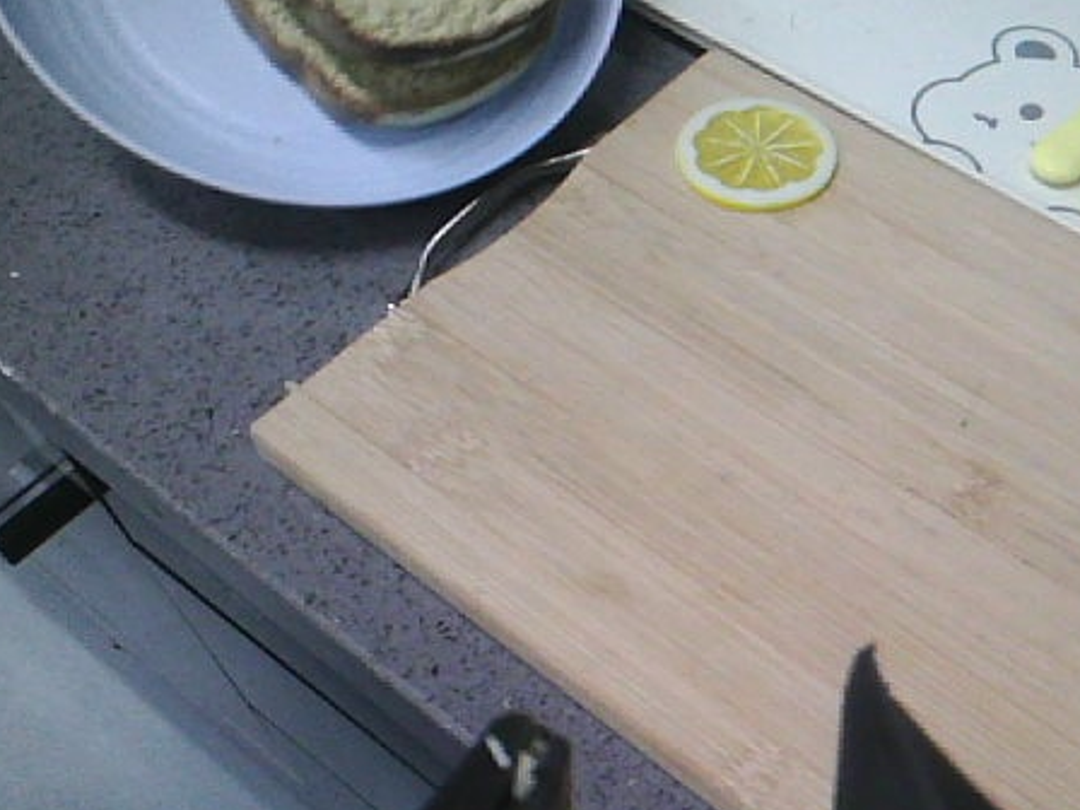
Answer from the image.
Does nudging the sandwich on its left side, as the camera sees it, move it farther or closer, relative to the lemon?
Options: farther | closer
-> closer
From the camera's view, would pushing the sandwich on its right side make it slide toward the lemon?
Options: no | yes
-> no
